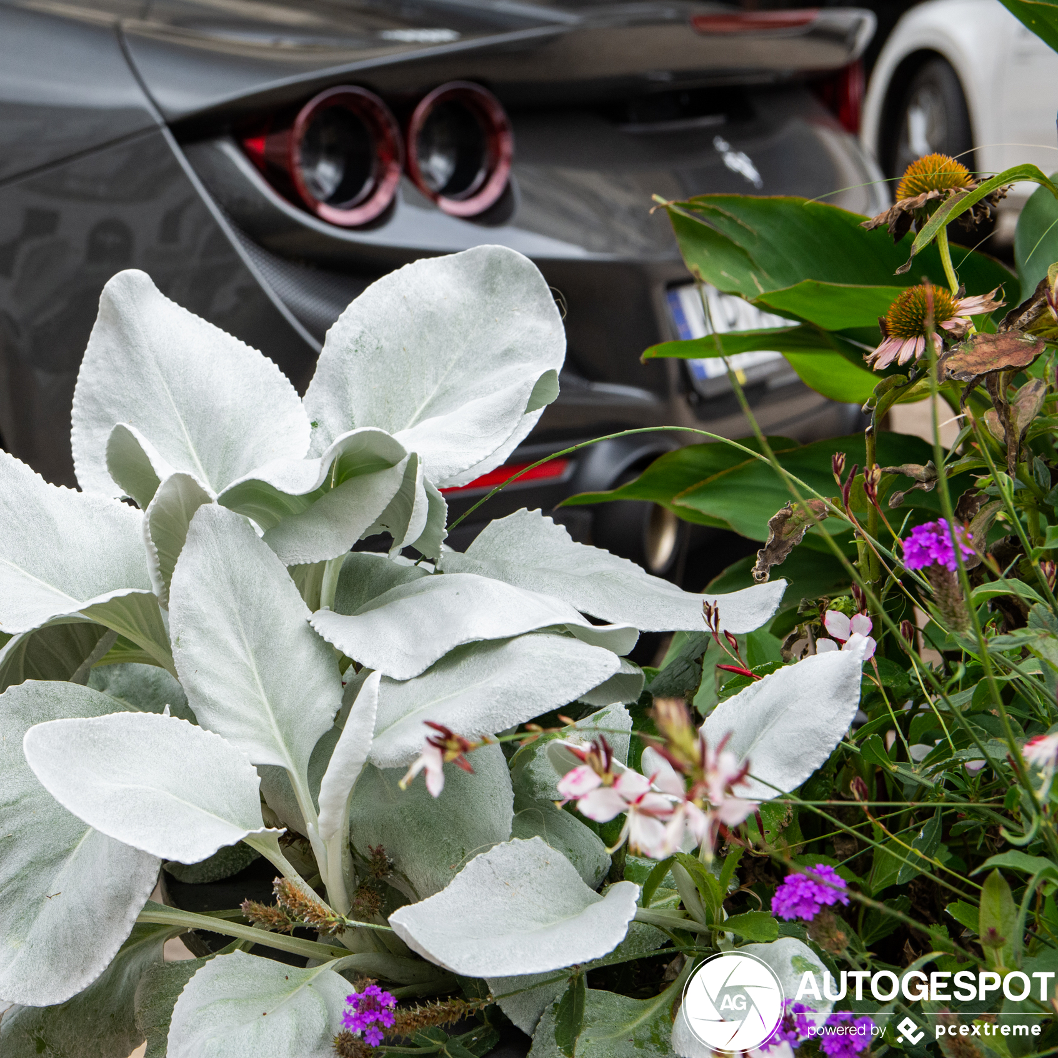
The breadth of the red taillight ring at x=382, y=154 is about fifteen centimetres.
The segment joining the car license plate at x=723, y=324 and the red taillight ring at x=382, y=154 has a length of forty-nine centimetres.
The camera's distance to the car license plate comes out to two hundred fifty-three centimetres.
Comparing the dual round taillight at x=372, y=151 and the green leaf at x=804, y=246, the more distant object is the dual round taillight.
